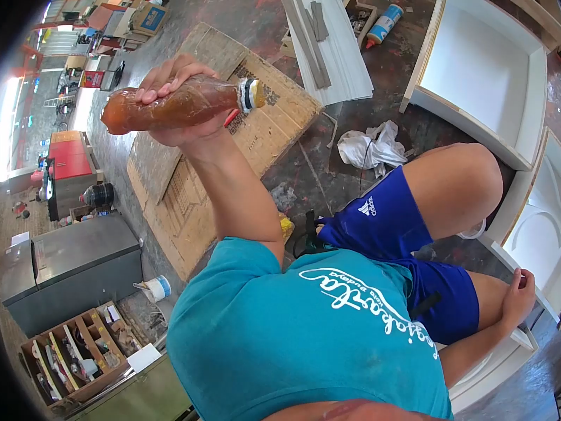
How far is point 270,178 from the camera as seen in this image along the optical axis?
90.2 centimetres

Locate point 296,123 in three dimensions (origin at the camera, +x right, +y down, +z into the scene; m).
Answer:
(0.027, -0.167, 0.390)

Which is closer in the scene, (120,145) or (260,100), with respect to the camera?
(260,100)

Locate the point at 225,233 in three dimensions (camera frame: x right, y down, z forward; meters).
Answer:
(-0.093, 0.037, 0.352)

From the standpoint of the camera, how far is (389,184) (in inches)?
13.92

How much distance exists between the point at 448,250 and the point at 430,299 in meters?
0.333

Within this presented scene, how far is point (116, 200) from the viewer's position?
187.3 centimetres

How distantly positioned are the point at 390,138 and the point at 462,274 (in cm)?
47.2

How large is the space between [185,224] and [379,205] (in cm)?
53.2

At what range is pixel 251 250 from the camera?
12.50 inches

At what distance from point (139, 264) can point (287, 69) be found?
2.010 metres

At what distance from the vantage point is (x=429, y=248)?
633 mm

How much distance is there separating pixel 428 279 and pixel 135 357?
2070 millimetres

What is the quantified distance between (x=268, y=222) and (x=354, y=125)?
1.729 ft

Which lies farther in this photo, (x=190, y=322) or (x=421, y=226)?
(x=421, y=226)

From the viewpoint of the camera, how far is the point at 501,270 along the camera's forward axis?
45.3cm

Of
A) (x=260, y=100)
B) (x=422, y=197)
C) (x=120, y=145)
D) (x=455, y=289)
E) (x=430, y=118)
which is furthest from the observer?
(x=120, y=145)

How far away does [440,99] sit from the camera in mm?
406

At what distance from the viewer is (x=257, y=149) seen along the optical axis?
44.2cm

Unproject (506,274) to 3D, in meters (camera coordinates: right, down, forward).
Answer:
(0.832, 0.241, 0.437)

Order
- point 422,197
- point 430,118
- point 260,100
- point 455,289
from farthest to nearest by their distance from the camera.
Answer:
point 430,118
point 455,289
point 422,197
point 260,100

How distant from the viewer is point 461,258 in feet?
1.848

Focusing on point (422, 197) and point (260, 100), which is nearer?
point (260, 100)
